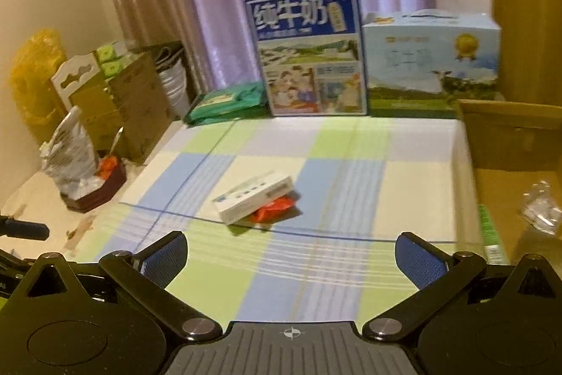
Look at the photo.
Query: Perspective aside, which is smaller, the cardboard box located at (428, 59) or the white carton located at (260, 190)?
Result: The white carton
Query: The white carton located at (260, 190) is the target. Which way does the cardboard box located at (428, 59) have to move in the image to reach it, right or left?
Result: Left
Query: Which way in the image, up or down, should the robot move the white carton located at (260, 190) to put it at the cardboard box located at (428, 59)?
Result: Up
